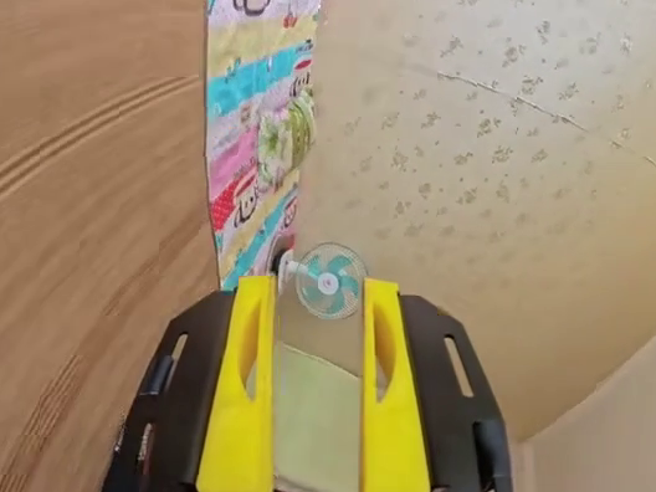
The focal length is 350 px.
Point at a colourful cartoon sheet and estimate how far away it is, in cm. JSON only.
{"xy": [254, 75], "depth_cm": 86.9}
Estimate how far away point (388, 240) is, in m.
1.774
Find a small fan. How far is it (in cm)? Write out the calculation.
Pixel: (328, 282)
Edges: (313, 312), (328, 243)
Apparent size = √((328 − 313)² + (312 − 243)²) = 71 px
True size ≈ 34.2 cm
Depth = focal length × true size / apparent size = 350 × 34.2 / 71 = 168.6 cm
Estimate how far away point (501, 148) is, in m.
1.305
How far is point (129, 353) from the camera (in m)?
0.660
